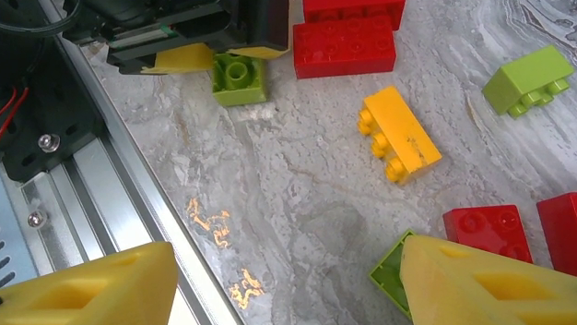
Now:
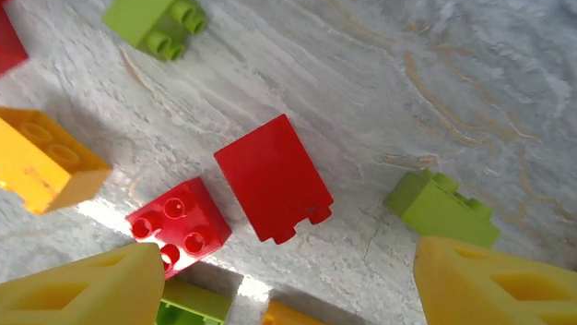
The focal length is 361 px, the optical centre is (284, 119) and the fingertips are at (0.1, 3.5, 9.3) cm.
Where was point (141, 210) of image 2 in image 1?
[469, 210]
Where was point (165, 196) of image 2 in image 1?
[501, 207]
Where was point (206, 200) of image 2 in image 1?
[522, 228]
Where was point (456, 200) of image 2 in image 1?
out of view
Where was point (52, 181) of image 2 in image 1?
[426, 154]
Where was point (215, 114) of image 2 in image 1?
[530, 170]
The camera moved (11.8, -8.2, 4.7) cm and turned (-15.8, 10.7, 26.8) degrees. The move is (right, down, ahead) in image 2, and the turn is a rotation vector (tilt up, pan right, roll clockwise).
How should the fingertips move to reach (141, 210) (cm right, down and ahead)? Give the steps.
Same point in image 1: (469, 210)
Lens distortion: small
Corrected for the turn = (469, 210) rotated by (15.8, -10.7, -26.8) degrees = (389, 38)
Shift in x = 389 − 141 = 248 px
Pixels from centre = 389 − 284 = 105 px
Depth = (focal length × move right − pixels from centre × move ahead) / shift = (361 × 11.8 − 105 × 4.7) / 248 = (4259.8 − 493.5) / 248 = 3766.3 / 248 = 15.2 cm
Right of the camera = (x − centre x) × depth / focal length = (141 − 284) × 15.2 / 361 = -6.0 cm
Down from the camera = (y − centre y) × depth / focal length = (210 − 119) × 15.2 / 361 = 3.8 cm
Offset = (right, down, depth) − fingertips = (-6.0, 3.8, 15.2) − (0.1, 3.5, 9.3) = (-6.1, 0.3, 5.9) cm
Between the fingers? no
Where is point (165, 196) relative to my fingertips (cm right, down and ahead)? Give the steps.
Same point in image 1: (501, 207)
Lens distortion: small
Corrected for the turn = (501, 207) rotated by (15.8, -10.7, -26.8) degrees = (413, 23)
Shift in x = 413 − 165 = 248 px
Pixels from centre = 413 − 284 = 129 px
Depth = (focal length × move right − pixels from centre × move ahead) / shift = (361 × 11.8 − 129 × 4.7) / 248 = (4259.8 − 606.3) / 248 = 3653.5 / 248 = 14.7 cm
Right of the camera = (x − centre x) × depth / focal length = (165 − 284) × 14.7 / 361 = -4.8 cm
Down from the camera = (y − centre y) × depth / focal length = (196 − 119) × 14.7 / 361 = 3.1 cm
Offset = (right, down, depth) − fingertips = (-4.8, 3.1, 14.7) − (0.1, 3.5, 9.3) = (-4.9, -0.4, 5.4) cm
Between the fingers? no
